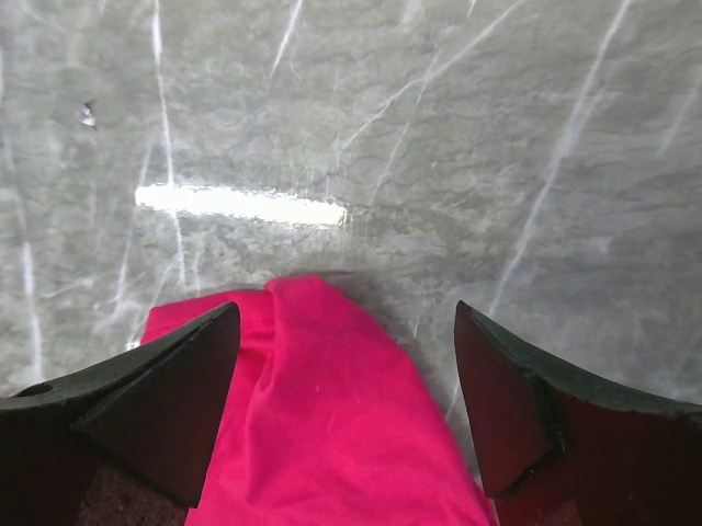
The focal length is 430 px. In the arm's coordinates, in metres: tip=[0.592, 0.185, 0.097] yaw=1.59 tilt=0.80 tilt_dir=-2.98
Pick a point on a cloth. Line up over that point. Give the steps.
Cloth: pixel (335, 437)
Where the gripper would land: (372, 283)
Offset right in the picture ≈ -0.021 m
Offset up in the picture ≈ -0.086 m
Picture right, in the arm's axes = (cos(yaw), sin(yaw)) = (cos(1.59), sin(1.59)) = (-0.019, 1.000)
Picture up, in the arm's axes = (-sin(yaw), cos(yaw)) = (-1.000, -0.019)
Move = offset right · picture right + offset up · picture up = -0.021 · (-0.019, 1.000) + (-0.086) · (-1.000, -0.019) = (0.086, -0.019) m
Goal = tip + move = (0.592, 0.185) + (0.086, -0.019) = (0.678, 0.166) m
Distance to move = √(0.086² + (-0.019)²) = 0.088 m
Lined up before moving (within 0.02 m)? 0.088 ≥ 0.02, so no
